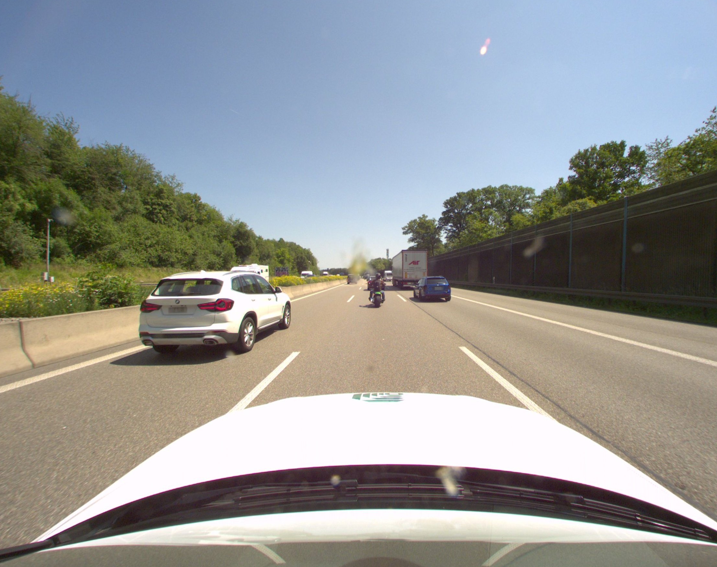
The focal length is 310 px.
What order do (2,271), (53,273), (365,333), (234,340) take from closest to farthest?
(234,340)
(365,333)
(2,271)
(53,273)

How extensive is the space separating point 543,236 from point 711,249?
10999 millimetres

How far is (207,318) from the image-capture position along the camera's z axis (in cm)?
522

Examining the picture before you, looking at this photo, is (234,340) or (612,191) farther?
(612,191)

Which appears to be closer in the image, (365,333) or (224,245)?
(365,333)

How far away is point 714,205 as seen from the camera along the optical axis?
10.1 m

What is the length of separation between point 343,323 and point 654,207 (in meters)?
13.8

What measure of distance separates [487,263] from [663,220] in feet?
64.0

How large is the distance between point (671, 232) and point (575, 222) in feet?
20.4

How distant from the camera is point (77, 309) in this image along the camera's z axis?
24.5 feet

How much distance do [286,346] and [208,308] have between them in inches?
85.3

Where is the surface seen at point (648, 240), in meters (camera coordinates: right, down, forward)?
(12.35, -1.79, 12.69)

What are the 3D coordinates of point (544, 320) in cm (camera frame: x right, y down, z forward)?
(607, 118, 994)

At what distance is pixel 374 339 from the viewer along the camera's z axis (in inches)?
296

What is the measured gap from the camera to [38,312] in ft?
24.3

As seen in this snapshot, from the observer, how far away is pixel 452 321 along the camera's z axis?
405 inches

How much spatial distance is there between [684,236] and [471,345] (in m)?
11.2

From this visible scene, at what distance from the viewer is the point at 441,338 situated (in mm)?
7512

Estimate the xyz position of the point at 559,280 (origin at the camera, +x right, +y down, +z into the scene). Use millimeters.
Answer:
(12679, -195, 19142)

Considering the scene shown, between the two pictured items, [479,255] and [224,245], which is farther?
[224,245]

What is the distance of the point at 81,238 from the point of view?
38345mm

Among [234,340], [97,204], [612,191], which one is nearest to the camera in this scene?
[234,340]

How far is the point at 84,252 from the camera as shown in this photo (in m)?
40.1
